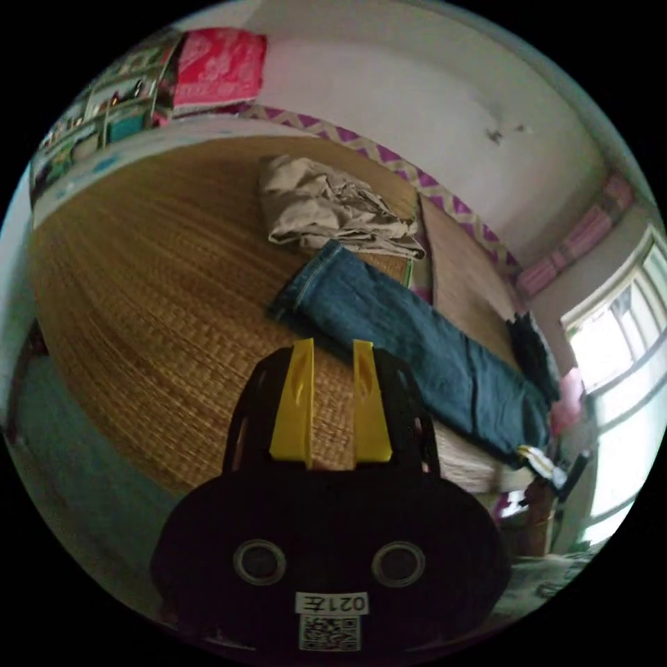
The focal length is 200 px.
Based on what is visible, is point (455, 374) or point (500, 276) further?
point (500, 276)

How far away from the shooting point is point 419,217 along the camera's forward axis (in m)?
0.963

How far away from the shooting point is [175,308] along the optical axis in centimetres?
20.0

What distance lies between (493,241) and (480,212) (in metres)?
0.398

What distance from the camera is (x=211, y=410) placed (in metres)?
0.175

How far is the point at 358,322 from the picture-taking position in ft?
1.000

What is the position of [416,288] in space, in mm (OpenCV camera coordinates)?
(225, -145, 528)

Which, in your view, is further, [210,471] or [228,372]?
[228,372]

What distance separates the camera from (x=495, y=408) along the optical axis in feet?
1.359

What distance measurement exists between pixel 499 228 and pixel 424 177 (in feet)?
3.419

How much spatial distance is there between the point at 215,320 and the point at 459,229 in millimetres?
2083

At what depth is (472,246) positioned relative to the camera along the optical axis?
1.396m

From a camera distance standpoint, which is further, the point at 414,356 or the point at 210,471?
the point at 414,356

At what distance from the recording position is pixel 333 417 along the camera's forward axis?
235mm

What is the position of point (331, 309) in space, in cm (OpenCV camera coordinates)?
(-1.1, -4.3, 28.6)

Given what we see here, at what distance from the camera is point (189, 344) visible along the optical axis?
19.2 cm

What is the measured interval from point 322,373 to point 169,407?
0.189 metres

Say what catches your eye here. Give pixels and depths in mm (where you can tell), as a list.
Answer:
- crumpled beige garment (326, 205): 337 mm
- window (618, 361)
- woven straw mat (160, 299)
